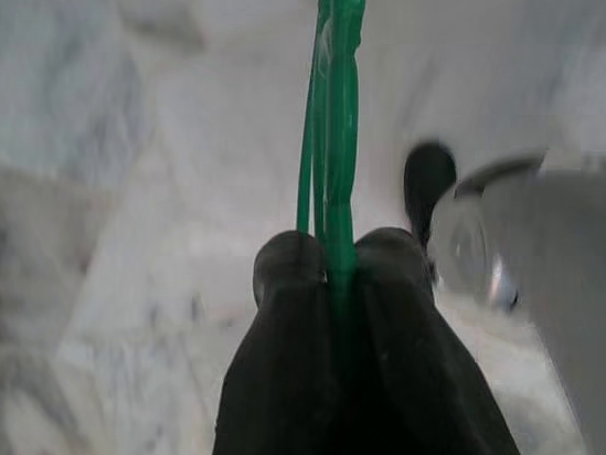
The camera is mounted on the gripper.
- depth of the spot at pixel (96, 70)
- 61.2 centimetres
- What depth would a depth sensor at the camera report for the spot at pixel (554, 437)?
- 67.9 centimetres
- does the camera sit more than 50 centimetres from the spot at pixel (66, 294)
Return a boolean.
- True
- How far does the camera sit from the spot at pixel (53, 401)?
- 75.3 centimetres
